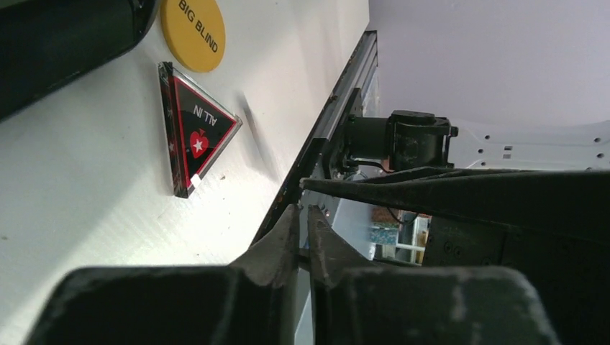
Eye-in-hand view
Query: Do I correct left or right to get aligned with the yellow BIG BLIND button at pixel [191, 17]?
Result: left
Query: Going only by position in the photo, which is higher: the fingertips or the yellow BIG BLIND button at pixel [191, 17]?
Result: the yellow BIG BLIND button at pixel [191, 17]
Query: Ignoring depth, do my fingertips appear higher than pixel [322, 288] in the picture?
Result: yes
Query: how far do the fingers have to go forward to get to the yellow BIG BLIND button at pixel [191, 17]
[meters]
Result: 0.088
